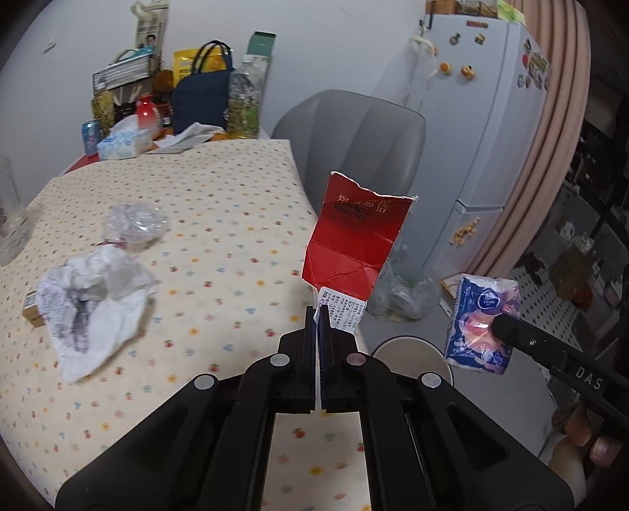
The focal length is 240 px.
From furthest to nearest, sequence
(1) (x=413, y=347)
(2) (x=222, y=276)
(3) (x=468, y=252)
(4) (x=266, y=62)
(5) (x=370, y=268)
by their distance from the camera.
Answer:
(3) (x=468, y=252), (4) (x=266, y=62), (1) (x=413, y=347), (2) (x=222, y=276), (5) (x=370, y=268)

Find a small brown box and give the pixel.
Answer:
[32, 311]

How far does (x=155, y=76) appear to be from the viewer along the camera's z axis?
572 millimetres

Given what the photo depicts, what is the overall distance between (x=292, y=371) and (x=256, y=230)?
235 mm

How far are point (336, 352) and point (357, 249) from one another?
0.214ft

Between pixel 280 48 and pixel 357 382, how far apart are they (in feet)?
3.562

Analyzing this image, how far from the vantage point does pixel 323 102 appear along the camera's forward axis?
2.144 feet

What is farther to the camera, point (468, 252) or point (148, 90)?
point (468, 252)

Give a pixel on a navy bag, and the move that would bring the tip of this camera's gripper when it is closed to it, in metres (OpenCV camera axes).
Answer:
(203, 100), offset (-0.304, -0.447, 0.386)

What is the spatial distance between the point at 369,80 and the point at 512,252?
45.19 inches

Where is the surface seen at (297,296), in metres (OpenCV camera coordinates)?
(-0.016, 0.043, 0.228)

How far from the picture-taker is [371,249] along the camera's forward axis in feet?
0.437

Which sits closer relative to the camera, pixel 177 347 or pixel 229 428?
pixel 229 428

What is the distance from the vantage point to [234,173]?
406 mm

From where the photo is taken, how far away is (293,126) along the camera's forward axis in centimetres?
68.1

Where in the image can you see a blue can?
(91, 136)

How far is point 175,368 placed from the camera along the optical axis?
0.152m

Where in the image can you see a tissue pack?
[124,144]

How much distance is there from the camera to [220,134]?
1.917 ft

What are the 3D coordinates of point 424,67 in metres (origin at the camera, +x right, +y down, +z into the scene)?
(0.503, -0.844, 0.779)

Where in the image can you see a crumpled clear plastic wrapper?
(136, 224)

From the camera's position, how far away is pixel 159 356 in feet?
0.510
